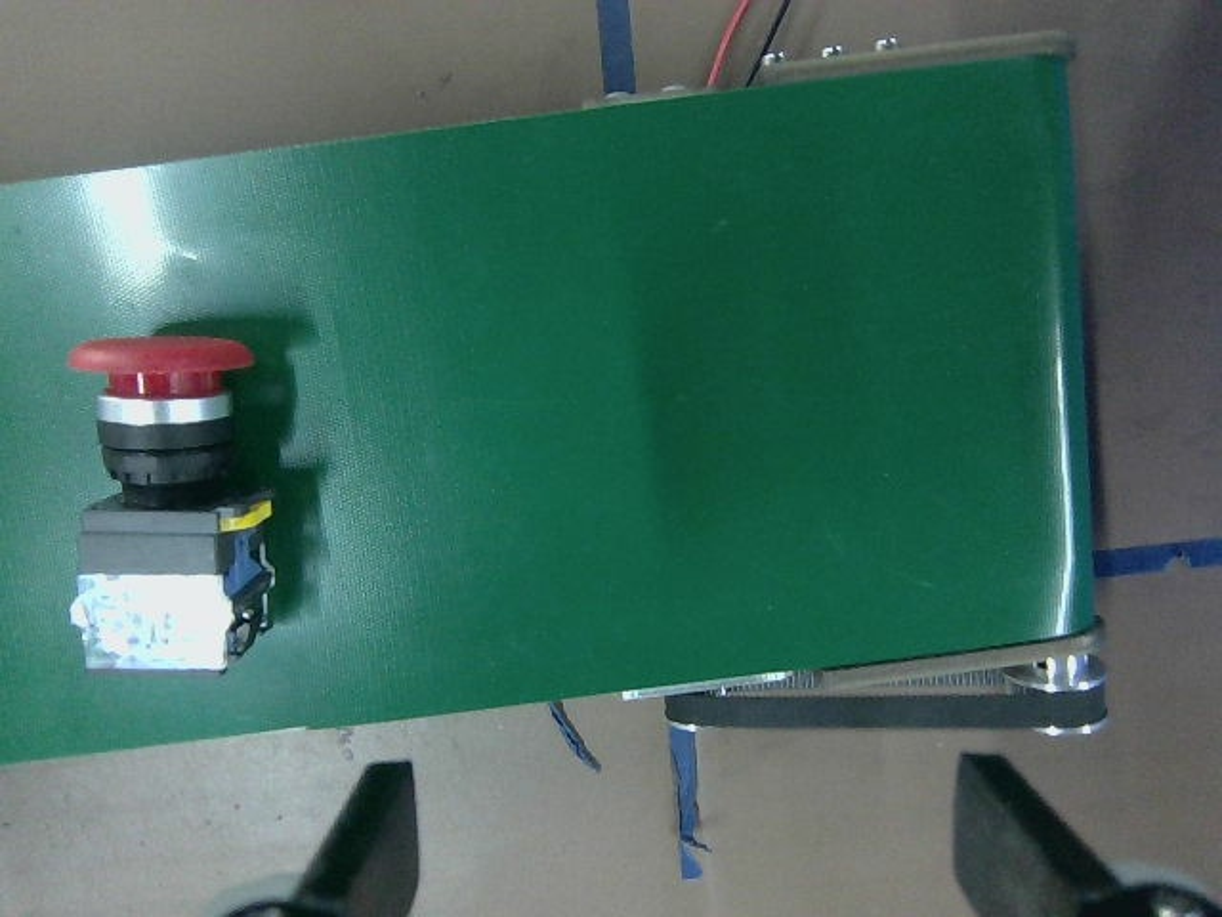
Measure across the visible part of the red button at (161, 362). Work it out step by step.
True span ≈ 1.5 cm
Endpoints: (161, 337), (161, 398)
Span in the image = 398 - 337 = 61 px
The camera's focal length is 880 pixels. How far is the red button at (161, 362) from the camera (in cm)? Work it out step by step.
Depth = focal length · true span / span in the image = 880 · 1.5 / 61 = 21.6 cm
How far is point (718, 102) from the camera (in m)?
0.217
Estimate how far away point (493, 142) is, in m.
0.217
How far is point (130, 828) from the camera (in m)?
0.318
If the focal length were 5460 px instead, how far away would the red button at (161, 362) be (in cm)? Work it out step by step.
Depth = focal length · true span / span in the image = 5460 · 1.5 / 61 = 134.3 cm
